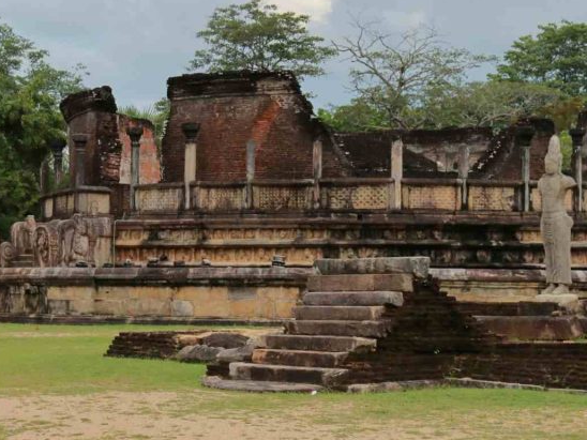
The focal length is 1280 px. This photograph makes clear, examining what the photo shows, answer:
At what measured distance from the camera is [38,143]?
41.1 meters

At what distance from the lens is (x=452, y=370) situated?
11.9 metres

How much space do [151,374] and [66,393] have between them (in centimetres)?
170

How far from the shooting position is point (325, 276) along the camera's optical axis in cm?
1253

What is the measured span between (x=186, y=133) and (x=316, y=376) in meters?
16.0

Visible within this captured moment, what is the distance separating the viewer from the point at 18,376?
12.3 m

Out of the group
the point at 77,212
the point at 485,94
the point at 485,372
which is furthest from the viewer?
the point at 485,94

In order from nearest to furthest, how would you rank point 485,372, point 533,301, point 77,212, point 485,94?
point 485,372 → point 533,301 → point 77,212 → point 485,94

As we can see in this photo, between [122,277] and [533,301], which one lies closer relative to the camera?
[533,301]

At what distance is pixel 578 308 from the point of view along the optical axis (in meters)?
14.6

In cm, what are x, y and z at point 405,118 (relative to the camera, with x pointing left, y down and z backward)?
(-453, -412, -5185)

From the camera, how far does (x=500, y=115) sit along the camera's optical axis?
50413 mm

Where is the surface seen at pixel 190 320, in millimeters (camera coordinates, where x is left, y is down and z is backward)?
(1537, 1496, -19221)

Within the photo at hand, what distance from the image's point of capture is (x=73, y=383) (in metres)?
11.7

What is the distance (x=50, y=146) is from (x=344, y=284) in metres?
29.8

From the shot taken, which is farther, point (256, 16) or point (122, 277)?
point (256, 16)

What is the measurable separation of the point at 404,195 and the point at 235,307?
6.93 meters

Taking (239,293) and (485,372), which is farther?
(239,293)

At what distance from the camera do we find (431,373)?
1166 cm

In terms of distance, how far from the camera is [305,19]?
54.5 m

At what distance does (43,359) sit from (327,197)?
1203cm

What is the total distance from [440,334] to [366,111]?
4046cm

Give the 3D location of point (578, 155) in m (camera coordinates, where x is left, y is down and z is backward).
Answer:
(-6.05, -1.36, -27.13)
